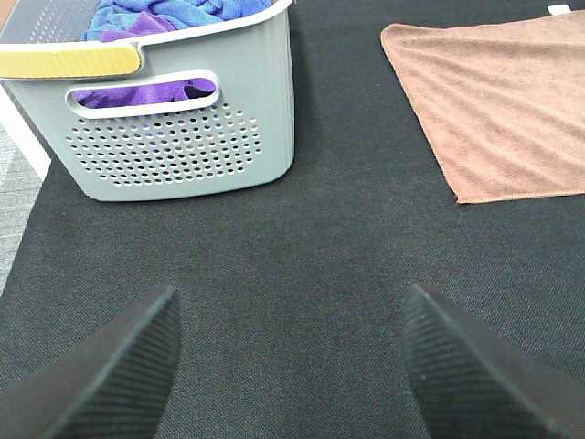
Input: How far into the scene is pixel (53, 34), counting from the camera, in millimeters?
Output: Pixel (53, 34) is at a depth of 500 mm.
Input: Which one is deeper in the image, pixel (536, 211) or pixel (467, 125)?
Output: Of pixel (467, 125) and pixel (536, 211), the one sitting further away is pixel (467, 125).
Input: Which sits in front relative to the camera, pixel (407, 273) or pixel (125, 335)?
Output: Between pixel (407, 273) and pixel (125, 335), the one closer to the camera is pixel (125, 335).
Input: Pixel (530, 224) and pixel (434, 346): which one is nearer to the camera?
Output: For pixel (530, 224) versus pixel (434, 346), closer to the camera is pixel (434, 346).
Input: Based on this photo, what's the distance between pixel (467, 125) and pixel (407, 273), in millimeters?
Output: Going straight from pixel (467, 125) to pixel (407, 273) covers 214 mm.
